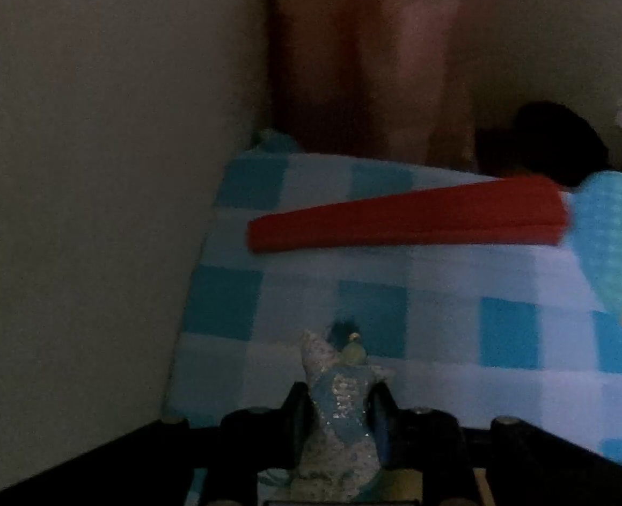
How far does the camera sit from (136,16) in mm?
164

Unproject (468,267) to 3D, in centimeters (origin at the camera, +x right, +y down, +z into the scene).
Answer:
(12.5, 1.0, 30.1)

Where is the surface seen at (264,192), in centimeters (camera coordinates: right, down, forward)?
(-4.0, -5.2, 33.9)

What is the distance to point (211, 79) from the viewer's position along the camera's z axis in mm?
281

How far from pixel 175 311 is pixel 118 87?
0.161 m

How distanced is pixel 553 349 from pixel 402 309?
127 mm

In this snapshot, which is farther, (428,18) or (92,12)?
(428,18)

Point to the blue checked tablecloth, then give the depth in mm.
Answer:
[453,286], 293 mm

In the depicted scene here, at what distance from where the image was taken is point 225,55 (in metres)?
0.297

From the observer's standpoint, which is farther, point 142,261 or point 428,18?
point 428,18

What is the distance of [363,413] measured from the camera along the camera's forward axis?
0.131 m

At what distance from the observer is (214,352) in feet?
0.896

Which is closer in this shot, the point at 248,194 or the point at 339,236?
the point at 339,236

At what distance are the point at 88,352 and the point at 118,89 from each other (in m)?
0.127

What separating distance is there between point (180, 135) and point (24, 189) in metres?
0.141

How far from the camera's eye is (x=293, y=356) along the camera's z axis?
270 millimetres

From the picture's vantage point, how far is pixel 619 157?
936 mm

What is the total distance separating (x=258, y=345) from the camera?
0.275m
